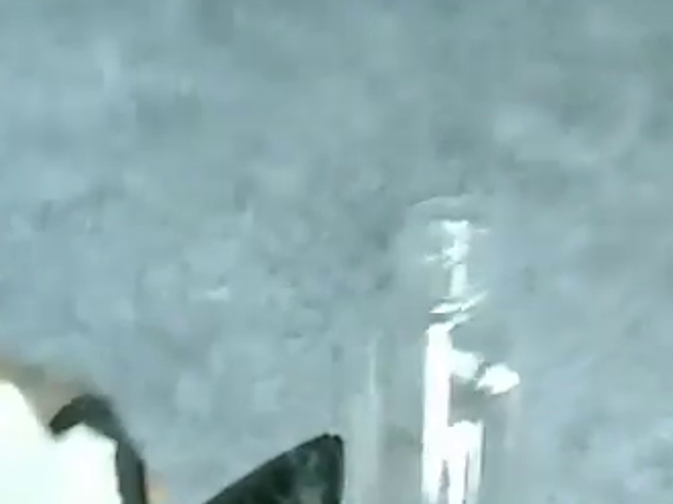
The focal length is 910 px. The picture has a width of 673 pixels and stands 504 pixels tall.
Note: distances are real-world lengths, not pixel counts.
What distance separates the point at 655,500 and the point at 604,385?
34mm

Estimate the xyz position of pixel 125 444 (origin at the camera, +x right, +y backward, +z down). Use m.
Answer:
(-0.047, -0.210, 0.043)

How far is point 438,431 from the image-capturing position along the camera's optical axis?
204 millimetres

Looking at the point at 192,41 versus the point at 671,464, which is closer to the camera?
the point at 192,41

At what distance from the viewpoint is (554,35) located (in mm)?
169

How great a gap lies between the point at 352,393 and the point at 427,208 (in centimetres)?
4.6

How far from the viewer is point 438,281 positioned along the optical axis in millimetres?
190

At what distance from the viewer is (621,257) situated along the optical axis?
0.18m

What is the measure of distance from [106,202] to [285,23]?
2.04 inches

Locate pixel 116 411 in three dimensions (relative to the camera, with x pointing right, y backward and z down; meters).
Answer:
(-0.049, -0.209, 0.036)

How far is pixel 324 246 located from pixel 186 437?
5.7 cm

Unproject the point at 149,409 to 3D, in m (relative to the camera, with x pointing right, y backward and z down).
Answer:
(-0.042, -0.208, 0.035)

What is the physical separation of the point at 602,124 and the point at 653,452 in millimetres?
77

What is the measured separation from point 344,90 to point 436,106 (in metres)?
0.02

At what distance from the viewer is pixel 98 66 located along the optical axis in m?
0.18

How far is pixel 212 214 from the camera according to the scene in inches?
7.48

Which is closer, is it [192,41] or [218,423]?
[192,41]

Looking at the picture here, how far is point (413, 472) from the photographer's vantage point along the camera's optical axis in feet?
0.68

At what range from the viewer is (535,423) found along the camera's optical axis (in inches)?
7.88

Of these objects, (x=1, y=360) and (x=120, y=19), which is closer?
(x=120, y=19)

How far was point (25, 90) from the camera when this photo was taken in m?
0.18
